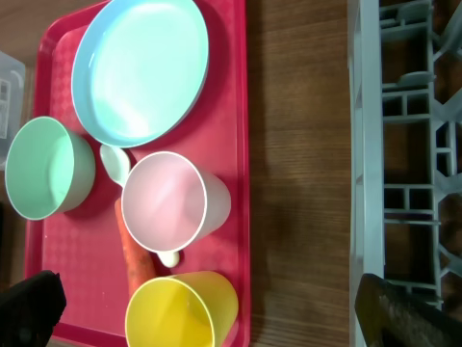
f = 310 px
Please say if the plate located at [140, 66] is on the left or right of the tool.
left
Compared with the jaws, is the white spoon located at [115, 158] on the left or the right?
left
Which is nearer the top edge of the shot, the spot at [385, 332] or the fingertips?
The fingertips
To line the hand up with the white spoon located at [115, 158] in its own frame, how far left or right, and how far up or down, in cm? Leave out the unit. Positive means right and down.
(-10.6, 6.2)
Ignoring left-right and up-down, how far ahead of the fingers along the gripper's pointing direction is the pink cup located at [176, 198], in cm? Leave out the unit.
19.3
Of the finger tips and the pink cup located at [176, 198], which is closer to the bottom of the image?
The finger tips
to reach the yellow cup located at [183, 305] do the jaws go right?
No
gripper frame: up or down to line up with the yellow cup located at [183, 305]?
down
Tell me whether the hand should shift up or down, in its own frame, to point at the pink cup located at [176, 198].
down
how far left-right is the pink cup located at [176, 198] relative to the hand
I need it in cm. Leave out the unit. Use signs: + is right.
-3.0
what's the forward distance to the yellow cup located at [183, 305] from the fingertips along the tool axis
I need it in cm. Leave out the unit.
14.4
